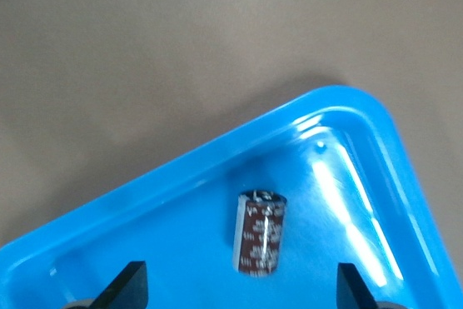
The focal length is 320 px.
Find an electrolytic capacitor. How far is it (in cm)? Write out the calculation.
Location: (261, 208)
Opposite edges: (253, 275), (263, 190)
Apparent size = √((263 - 253)² + (275 - 190)²) = 86 px
True size ≈ 5.1 cm
Distance = focal length · true size / apparent size = 320 · 5.1 / 86 = 19.0 cm
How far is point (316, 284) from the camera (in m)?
0.225
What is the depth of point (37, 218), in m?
0.212
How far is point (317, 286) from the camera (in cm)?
22.5
